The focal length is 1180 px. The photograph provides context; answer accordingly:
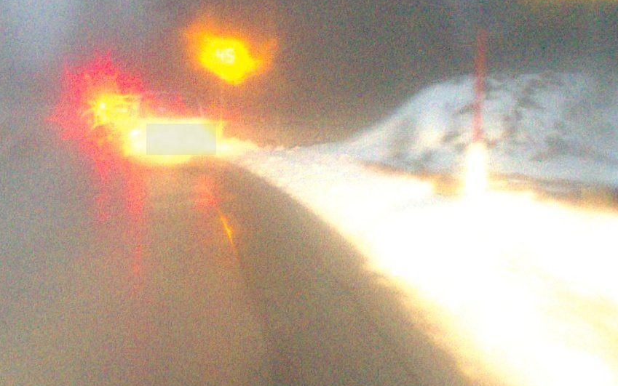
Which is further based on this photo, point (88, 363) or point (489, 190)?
point (489, 190)

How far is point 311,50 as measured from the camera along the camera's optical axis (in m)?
27.6

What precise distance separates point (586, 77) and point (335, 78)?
6123 millimetres

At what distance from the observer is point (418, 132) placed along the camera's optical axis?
66.5ft

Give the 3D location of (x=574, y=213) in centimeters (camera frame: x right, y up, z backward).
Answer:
(199, -14, -898)

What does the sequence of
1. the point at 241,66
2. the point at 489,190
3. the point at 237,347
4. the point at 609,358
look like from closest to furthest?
the point at 609,358 < the point at 237,347 < the point at 489,190 < the point at 241,66

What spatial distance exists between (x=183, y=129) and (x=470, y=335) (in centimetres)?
1418

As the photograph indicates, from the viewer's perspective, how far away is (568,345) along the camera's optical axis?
6.42m

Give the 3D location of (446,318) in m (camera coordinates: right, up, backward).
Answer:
(0.91, -0.79, -7.99)

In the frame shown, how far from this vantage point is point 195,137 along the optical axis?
21.1 meters

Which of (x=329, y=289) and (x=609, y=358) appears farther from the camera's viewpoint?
(x=329, y=289)

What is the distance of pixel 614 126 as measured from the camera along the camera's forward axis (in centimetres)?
2147

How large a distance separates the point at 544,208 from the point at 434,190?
3.41m

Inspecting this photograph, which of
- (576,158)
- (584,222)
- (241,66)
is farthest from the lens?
(241,66)

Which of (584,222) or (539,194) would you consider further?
(539,194)

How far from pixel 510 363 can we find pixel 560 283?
109cm

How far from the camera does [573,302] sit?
7257mm

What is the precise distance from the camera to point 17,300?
27.6ft

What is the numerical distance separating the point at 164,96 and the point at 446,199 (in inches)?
394

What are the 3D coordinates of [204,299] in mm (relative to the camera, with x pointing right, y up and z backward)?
(-752, -727, -8502)

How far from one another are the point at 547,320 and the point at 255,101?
2350cm

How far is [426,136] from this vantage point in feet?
66.3

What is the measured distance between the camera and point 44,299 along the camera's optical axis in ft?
28.0
